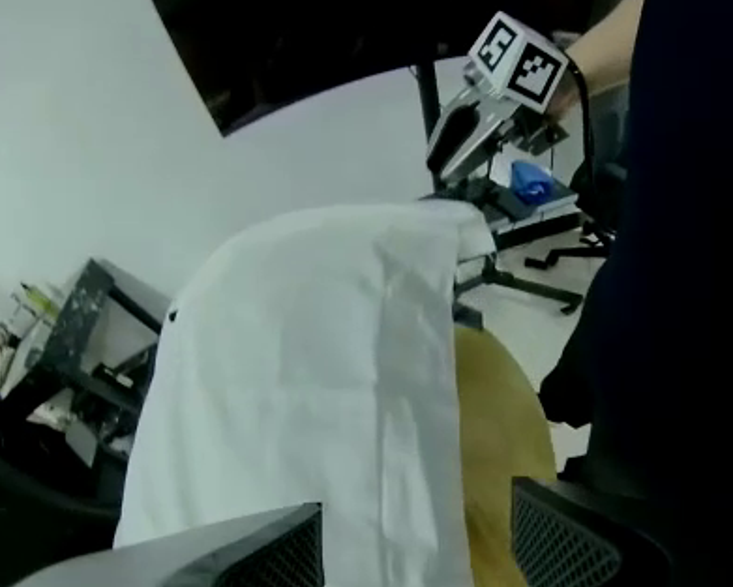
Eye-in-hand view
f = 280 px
Where along the depth axis is the surface at x=222, y=222, counting from the camera (m)?
Answer:
1.089 m or so.
distance the surface at x=244, y=526 and the surface at x=490, y=451
(in m)
Answer:
roughly 0.302 m
how much farther is the surface at x=501, y=203 compared to the surface at x=490, y=451
(in m)
Answer:
Roughly 0.468 m farther from the camera.
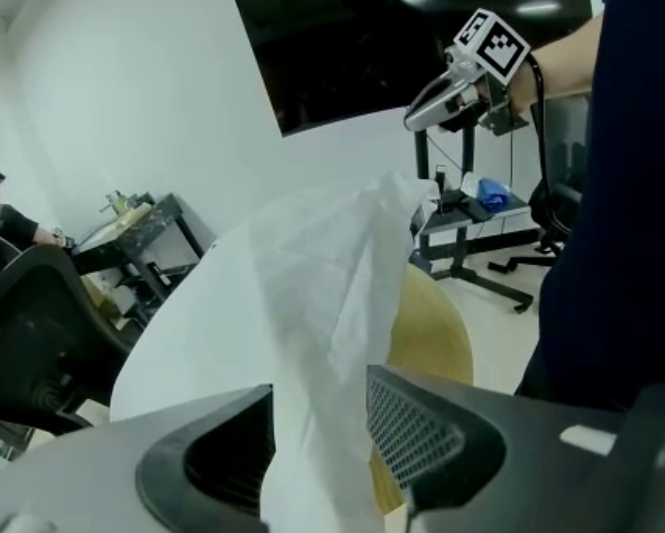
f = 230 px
Where along the depth axis is the surface at x=293, y=139, counting from the camera (m)?
Answer:
1.050 m or so.
distance the surface at x=293, y=139 and the surface at x=516, y=222
(in m)
Answer:
roughly 1.469 m
how much farther is the surface at x=516, y=222 compared to the surface at x=407, y=141
(in m)
Answer:
Roughly 0.293 m farther from the camera.
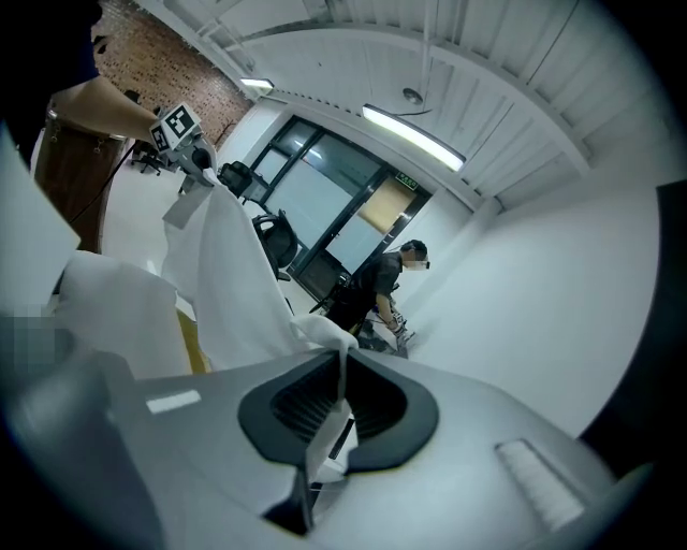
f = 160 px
Where along the depth axis is the surface at x=334, y=181, counting from the camera (m)?
Answer:
2.698 m or so.
distance the surface at x=481, y=246 and the surface at x=334, y=181
(in m)
Answer:
roughly 2.489 m
how much farther is the surface at x=397, y=237 compared to the surface at x=437, y=153
(in m)
Answer:
Roughly 0.930 m farther from the camera.
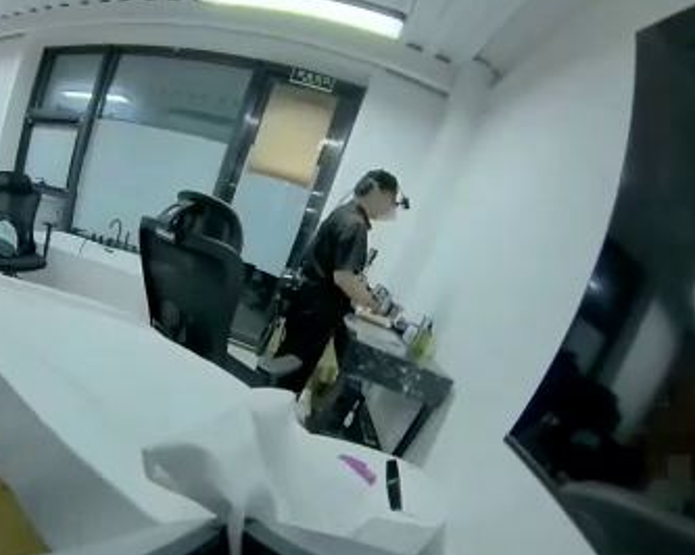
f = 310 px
Where along the depth axis is the surface at x=439, y=132, counting from the camera (m)?
Answer:
2.541 m or so.
distance the surface at x=11, y=537 and the surface at x=439, y=132
(in m)
Answer:
roughly 2.989 m
how much farther is the surface at x=209, y=186 compared to the surface at x=124, y=293
(in m)
Answer:
Roughly 0.783 m farther from the camera.
